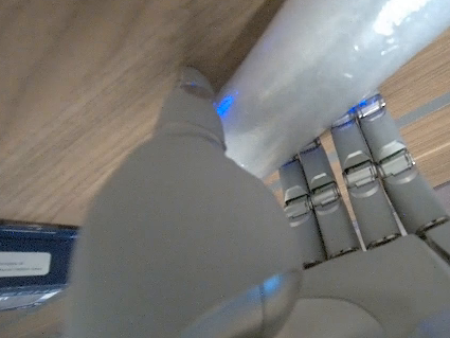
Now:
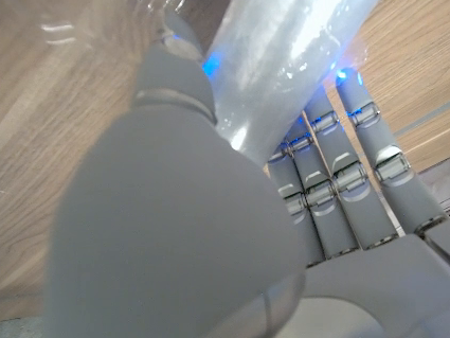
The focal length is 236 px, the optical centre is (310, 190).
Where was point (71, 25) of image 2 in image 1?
out of view
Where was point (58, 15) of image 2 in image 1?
out of view
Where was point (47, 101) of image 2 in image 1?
out of view
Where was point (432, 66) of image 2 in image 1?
out of view
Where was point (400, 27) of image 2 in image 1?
out of view
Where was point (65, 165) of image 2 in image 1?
out of view
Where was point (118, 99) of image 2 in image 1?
out of view
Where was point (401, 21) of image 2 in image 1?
out of view
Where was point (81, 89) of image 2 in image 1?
out of view
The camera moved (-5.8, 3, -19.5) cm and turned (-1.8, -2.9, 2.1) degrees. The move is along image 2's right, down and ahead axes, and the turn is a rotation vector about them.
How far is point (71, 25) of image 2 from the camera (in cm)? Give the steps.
Match in image 1: out of view, so can't triangulate
Estimated depth ≈ 13.6 cm
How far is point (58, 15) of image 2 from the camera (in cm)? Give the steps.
Match in image 1: out of view, so can't triangulate
Estimated depth ≈ 13.0 cm
